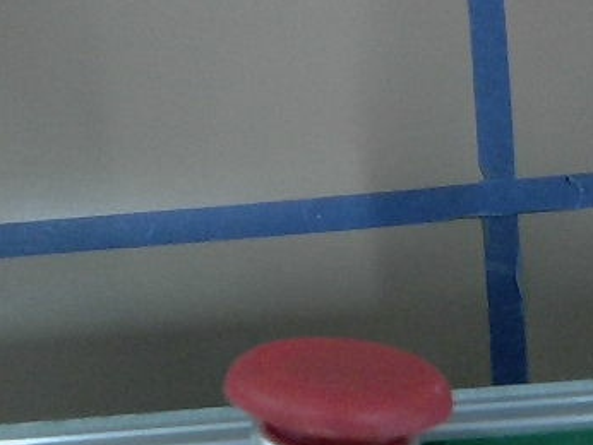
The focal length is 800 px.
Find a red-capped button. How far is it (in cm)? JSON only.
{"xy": [336, 399], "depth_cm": 13.5}
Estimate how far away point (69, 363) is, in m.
0.24
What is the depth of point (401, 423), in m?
0.13
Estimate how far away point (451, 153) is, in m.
0.23
